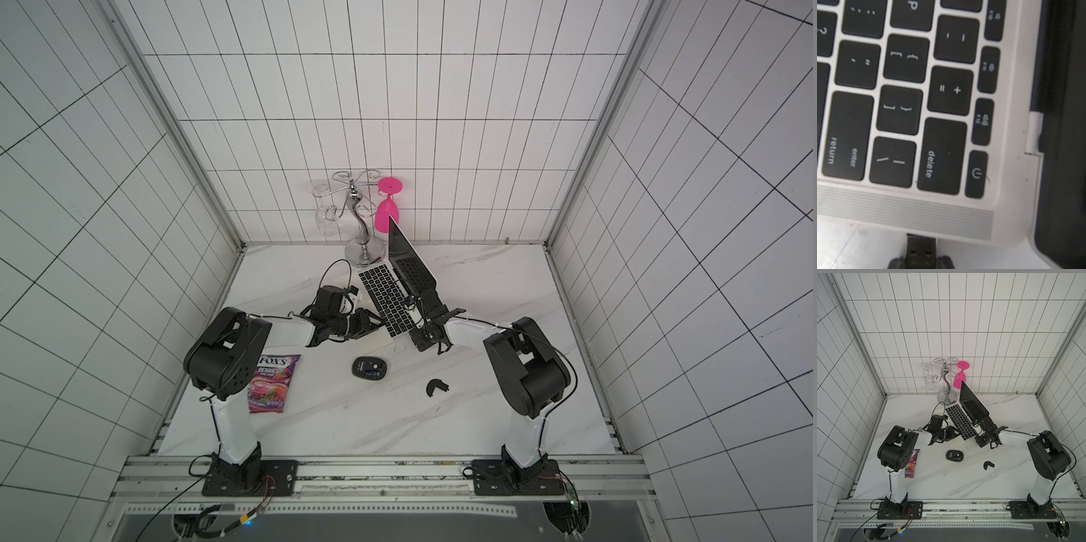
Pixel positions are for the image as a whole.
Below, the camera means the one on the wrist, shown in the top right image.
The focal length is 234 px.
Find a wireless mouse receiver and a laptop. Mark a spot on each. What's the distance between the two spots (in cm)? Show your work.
Wireless mouse receiver: pixel (921, 258), depth ~ 9.1 cm
Laptop: pixel (855, 206), depth ~ 9.0 cm
Gap across the image ~ 3.2 cm
Depth gap = 9.1 - 9.0 = 0.1 cm
Straight-line distance = sqrt(gap across the image**2 + depth gap**2) = sqrt(3.2**2 + 0.1**2) = 3.2 cm
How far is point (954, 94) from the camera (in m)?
0.088
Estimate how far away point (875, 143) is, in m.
0.088
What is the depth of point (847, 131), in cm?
8.8
